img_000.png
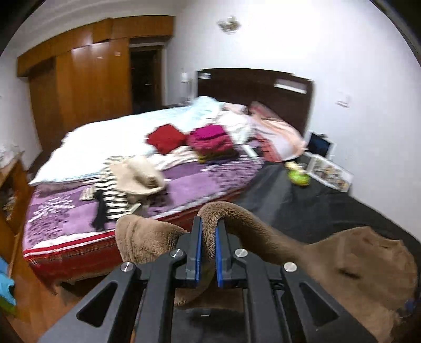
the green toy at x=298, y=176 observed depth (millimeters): 471
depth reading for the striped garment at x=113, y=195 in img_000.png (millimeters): 678
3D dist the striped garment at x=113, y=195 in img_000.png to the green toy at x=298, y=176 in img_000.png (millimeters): 768
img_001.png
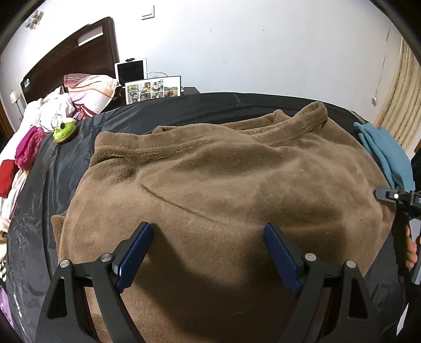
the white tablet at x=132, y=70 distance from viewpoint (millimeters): 637
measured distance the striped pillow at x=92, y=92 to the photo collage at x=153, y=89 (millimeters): 420
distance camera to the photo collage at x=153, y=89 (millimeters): 645
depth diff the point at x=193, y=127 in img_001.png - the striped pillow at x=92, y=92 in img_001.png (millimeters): -476
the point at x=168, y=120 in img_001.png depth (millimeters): 293
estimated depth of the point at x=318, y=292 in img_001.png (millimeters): 45
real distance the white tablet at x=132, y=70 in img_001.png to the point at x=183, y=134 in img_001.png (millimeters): 788
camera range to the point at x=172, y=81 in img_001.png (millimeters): 627
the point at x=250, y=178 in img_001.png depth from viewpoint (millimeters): 153
